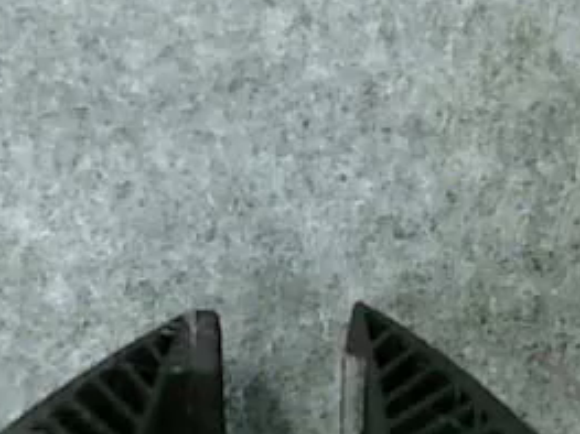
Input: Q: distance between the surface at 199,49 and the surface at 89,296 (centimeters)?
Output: 3.8 cm
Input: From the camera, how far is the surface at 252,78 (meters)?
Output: 0.142 m
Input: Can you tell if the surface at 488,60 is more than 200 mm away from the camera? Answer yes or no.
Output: no
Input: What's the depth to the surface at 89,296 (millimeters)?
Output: 140 mm
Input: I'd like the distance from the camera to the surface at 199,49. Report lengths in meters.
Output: 0.142 m
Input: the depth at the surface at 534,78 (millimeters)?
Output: 143 mm
